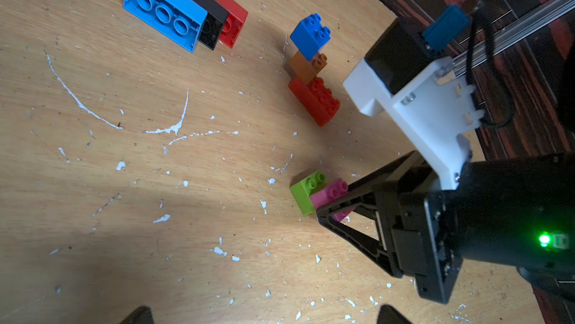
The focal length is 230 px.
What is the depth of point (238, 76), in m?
0.248
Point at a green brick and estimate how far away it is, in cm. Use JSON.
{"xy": [307, 191], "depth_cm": 22.1}
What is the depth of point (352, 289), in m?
0.244
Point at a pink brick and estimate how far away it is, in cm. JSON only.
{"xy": [332, 191], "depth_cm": 20.4}
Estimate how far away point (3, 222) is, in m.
0.128
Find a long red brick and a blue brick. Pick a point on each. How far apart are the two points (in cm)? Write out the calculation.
Long red brick: at (315, 101), depth ≈ 27.6 cm
Blue brick: at (311, 34), depth ≈ 23.6 cm
Difference in the image plane ≈ 5.2 cm
Depth difference = 27.6 - 23.6 = 4.0 cm
Distance = √(difference in the image plane² + depth difference²) = √(5.2² + 4.0²) = 6.6 cm
